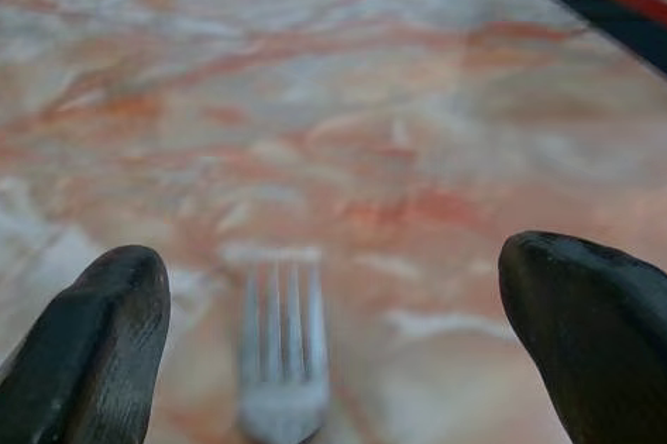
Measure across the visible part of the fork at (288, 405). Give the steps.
Physical size ≈ 2.3 cm
Edges: (239, 405), (327, 405)
Size in the image = 327 - 239 = 88 px
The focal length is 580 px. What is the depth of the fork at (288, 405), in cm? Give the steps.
Depth = focal length · physical size / size in the image = 580 · 2.3 / 88 = 15.2 cm
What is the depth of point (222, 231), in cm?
21.8
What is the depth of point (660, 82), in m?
0.354
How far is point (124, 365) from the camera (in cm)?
7.5
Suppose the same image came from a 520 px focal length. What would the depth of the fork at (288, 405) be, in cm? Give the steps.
Depth = focal length · physical size / size in the image = 520 · 2.3 / 88 = 13.6 cm
